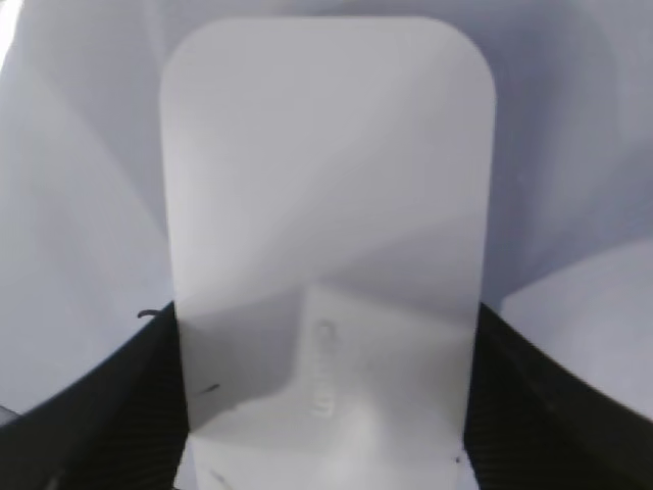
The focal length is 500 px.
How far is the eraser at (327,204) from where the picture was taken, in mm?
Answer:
91 mm
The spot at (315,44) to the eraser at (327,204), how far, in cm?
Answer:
2.7 cm
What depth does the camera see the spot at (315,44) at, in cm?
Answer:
8.4 cm
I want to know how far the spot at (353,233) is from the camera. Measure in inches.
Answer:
3.6 in
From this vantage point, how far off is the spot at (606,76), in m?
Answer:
0.115 m
